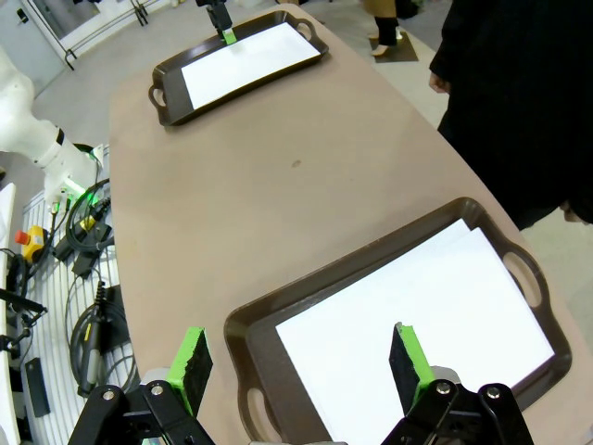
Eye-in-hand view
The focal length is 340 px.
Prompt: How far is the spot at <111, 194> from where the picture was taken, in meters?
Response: About 0.609 m.

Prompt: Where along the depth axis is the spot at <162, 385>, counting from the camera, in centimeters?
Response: About 9.2 cm.

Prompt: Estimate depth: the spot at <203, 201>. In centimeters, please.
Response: About 54.6 cm.

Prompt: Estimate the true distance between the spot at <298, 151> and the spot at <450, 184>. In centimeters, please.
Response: About 25.3 cm.

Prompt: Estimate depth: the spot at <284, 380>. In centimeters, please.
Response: About 38.9 cm.

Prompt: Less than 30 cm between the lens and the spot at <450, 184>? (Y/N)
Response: N.

